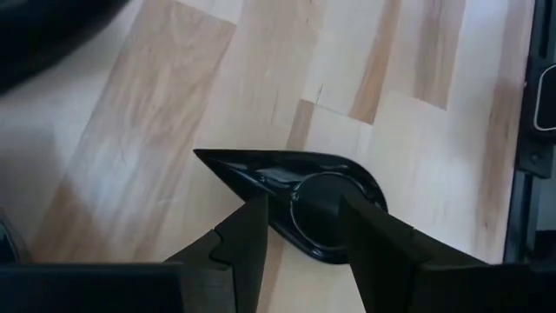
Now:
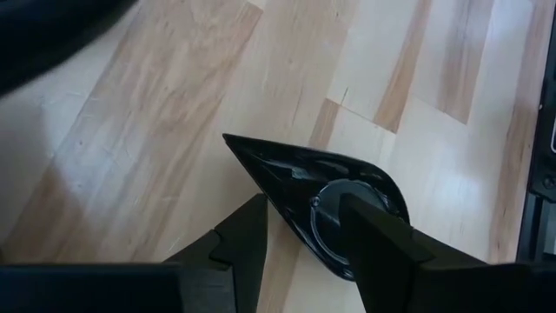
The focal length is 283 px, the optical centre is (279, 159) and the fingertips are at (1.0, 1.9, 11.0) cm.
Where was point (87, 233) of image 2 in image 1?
[96, 235]
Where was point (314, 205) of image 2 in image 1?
[292, 200]
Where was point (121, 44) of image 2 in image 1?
[112, 73]
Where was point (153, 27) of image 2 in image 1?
[138, 55]
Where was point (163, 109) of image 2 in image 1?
[153, 125]
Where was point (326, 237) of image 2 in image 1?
[308, 229]
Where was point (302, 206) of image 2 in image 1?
[281, 202]
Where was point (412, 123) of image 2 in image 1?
[388, 114]
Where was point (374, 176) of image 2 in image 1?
[350, 168]
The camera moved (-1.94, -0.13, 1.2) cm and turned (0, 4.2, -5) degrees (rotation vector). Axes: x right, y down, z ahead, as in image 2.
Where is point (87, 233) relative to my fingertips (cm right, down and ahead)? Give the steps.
Same point in image 1: (96, 235)
Lens distortion: small
With the camera's turn undone = (96, 235) rotated by (0, -4.2, 5) degrees = (59, 221)
Shift in x = 59 - 87 = -28 px
Pixels from centre = 59 - 279 = -220 px
Depth = (focal length × move right - pixels from centre × move ahead) / shift = (283 × (-1.94) - (-220) × 1.2) / (-28) = (-549.02 - (-264)) / (-28) = -285.02 / (-28) = 10.2 cm
Right of the camera = (x - centre x) × depth / focal length = (87 - 279) × 10.2 / 283 = -6.9 cm
Down from the camera = (y - centre y) × depth / focal length = (233 - 159) × 10.2 / 283 = 2.7 cm
Offset = (right, down, depth) - fingertips = (-6.9, 2.7, 10.2) - (1.0, 1.9, 11.0) = (-7.9, 0.8, -0.8) cm
Would the fingertips close on that exact spot? no
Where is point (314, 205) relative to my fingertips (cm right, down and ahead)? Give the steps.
Same point in image 1: (292, 200)
Lens distortion: small
With the camera's turn undone = (292, 200) rotated by (0, -4.2, 5) degrees = (268, 200)
Shift in x = 268 - 314 = -46 px
Pixels from centre = 268 - 279 = -11 px
Depth = (focal length × move right - pixels from centre × move ahead) / shift = (283 × (-1.94) - (-11) × 1.2) / (-46) = (-549.02 - (-13.2)) / (-46) = -535.82 / (-46) = 11.6 cm
Right of the camera = (x - centre x) × depth / focal length = (314 - 279) × 11.6 / 283 = 1.4 cm
Down from the camera = (y - centre y) × depth / focal length = (205 - 159) × 11.6 / 283 = 1.9 cm
Offset = (right, down, depth) - fingertips = (1.4, 1.9, 11.6) - (1.0, 1.9, 11.0) = (0.4, 0.0, 0.6) cm
Would the fingertips close on that exact spot? maybe
